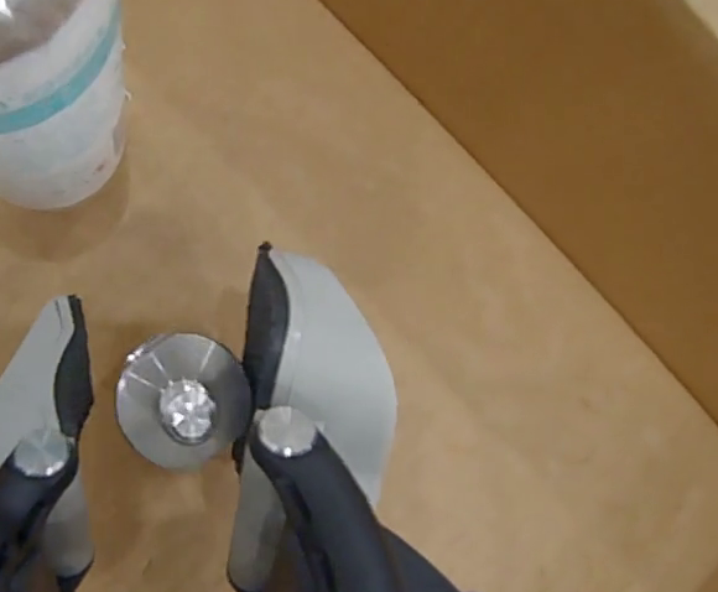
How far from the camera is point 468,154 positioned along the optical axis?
0.174 metres

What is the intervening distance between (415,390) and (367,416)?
0.067 m

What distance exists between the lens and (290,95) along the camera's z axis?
6.20 inches

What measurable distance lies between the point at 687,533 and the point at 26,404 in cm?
18.9

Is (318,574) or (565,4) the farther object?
(565,4)

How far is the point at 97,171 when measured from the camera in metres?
0.124

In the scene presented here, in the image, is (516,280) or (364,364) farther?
(516,280)

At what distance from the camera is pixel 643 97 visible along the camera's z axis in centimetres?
13.1

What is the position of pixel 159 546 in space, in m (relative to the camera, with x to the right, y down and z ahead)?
(-0.051, 0.065, 0.144)

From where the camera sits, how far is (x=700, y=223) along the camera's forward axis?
0.147m

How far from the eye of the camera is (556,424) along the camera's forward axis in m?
0.181

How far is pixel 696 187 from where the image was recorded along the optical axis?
0.463ft

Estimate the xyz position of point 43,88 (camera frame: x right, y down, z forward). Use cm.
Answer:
(-4.1, -2.8, 7.1)

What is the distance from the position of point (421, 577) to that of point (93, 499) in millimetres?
93

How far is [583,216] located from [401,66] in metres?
0.060

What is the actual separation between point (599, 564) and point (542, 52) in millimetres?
138

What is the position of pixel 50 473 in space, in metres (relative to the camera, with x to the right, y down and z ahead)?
(-0.043, 0.026, 0.075)

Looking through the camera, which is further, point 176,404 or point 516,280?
point 516,280

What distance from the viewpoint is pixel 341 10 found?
159 mm

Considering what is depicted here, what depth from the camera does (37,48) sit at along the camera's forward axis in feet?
0.205

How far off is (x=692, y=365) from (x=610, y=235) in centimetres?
4.8

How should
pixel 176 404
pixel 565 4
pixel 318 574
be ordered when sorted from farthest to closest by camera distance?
pixel 565 4, pixel 176 404, pixel 318 574

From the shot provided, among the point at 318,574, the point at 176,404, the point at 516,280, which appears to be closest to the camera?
the point at 318,574
